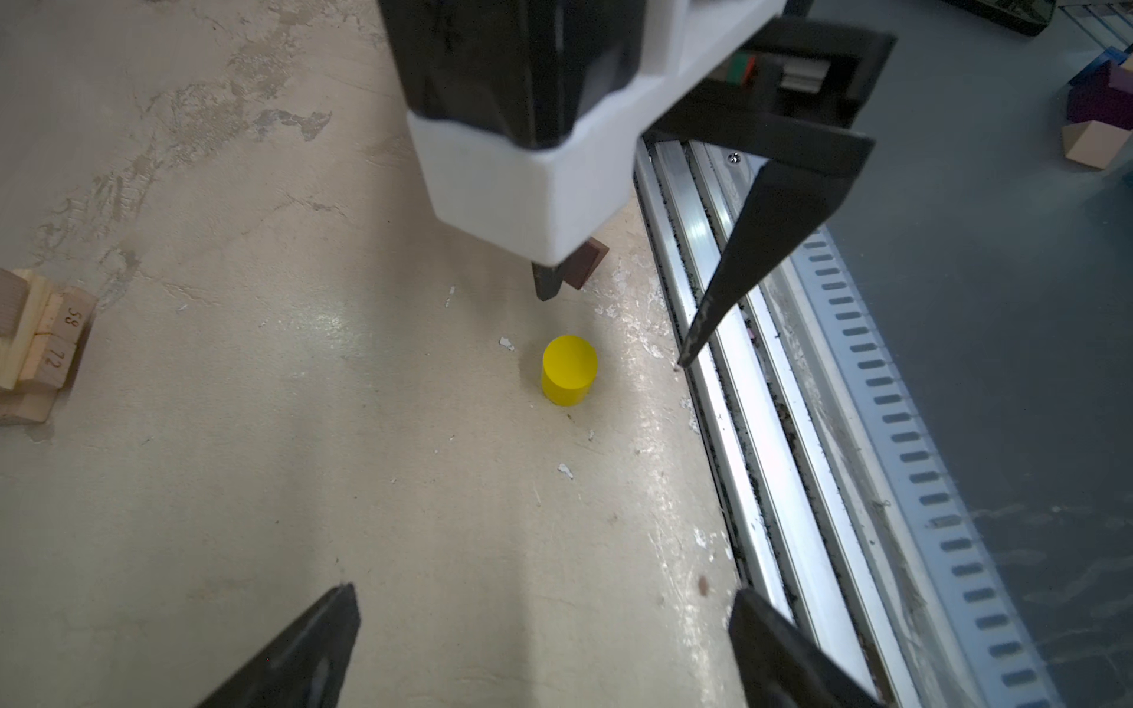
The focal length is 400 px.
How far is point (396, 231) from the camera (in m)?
0.282
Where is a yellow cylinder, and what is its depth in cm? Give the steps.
Position in the image: (568, 355)
Edge pixels: (542, 368), (596, 373)
Span in the image = sqrt((596 - 542)**2 + (373 - 368)**2) = 54 px
Physical span ~ 3.0 cm
Depth = focal length * physical span / span in the image = 400 * 3.0 / 54 = 22.2 cm
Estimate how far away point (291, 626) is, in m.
0.076
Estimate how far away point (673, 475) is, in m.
0.225
